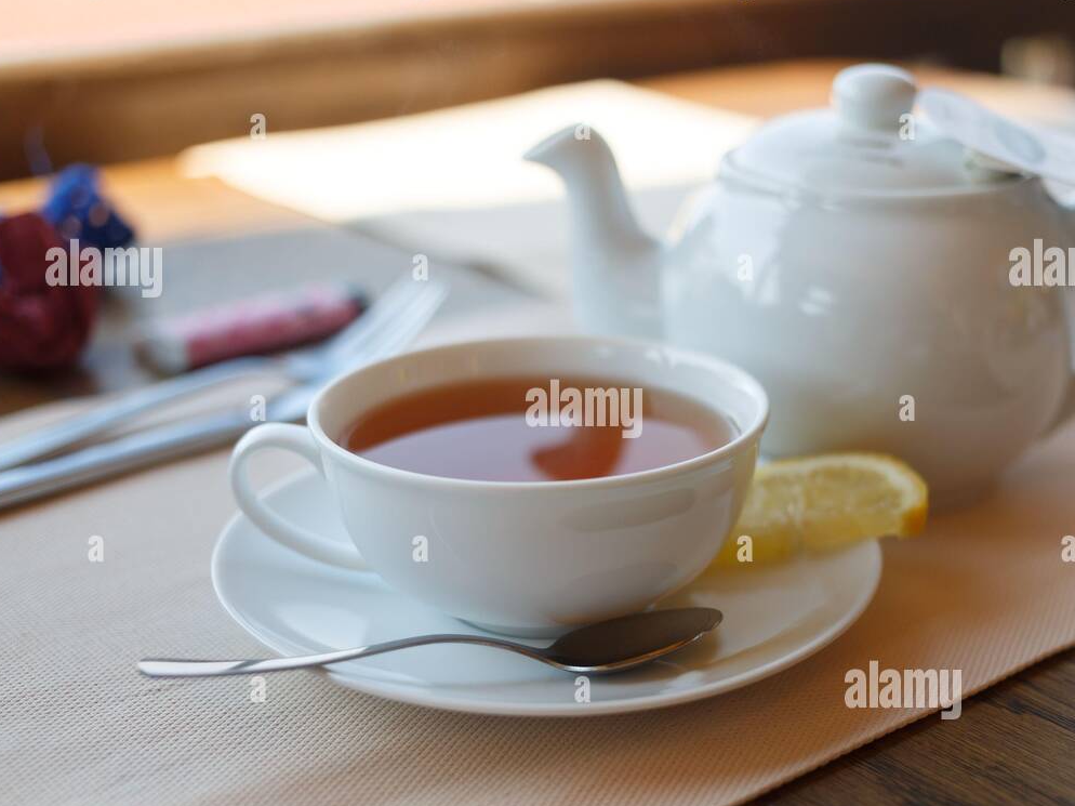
Depth estimate for the fork at column 167, row 438, please.
(a) 31 cm (b) 60 cm
Answer: (b)
Can you tell how far the teapot lid at column 860, row 145 is from the camera?
(a) 55 cm (b) 119 cm
Answer: (a)
How far back from the lens is the metal spoon at column 557, row 653?
(a) 47 cm (b) 21 cm (c) 31 cm
Answer: (a)
From where this photo was taken, how far away is point column 124, row 578?
(a) 320 cm (b) 176 cm (c) 53 cm (d) 96 cm
Answer: (c)
